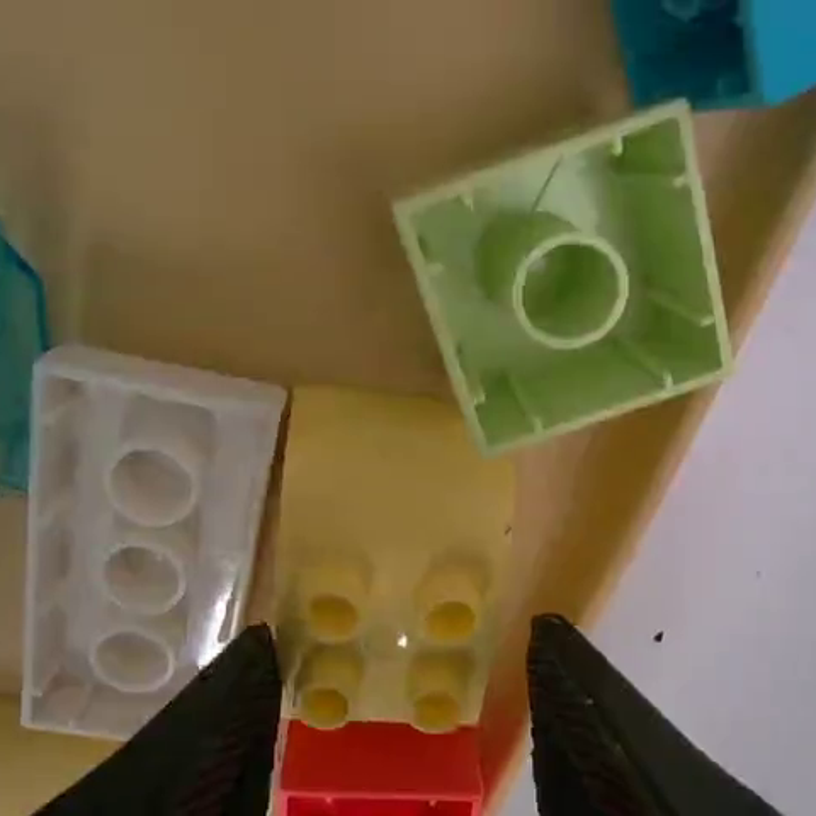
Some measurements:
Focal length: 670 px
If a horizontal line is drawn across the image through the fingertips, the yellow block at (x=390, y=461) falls above it.
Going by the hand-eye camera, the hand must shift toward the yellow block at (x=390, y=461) up.
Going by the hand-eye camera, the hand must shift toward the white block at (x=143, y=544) up.
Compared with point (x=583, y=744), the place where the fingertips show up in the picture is higher.
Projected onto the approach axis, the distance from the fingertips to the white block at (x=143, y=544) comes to 1.0 cm.
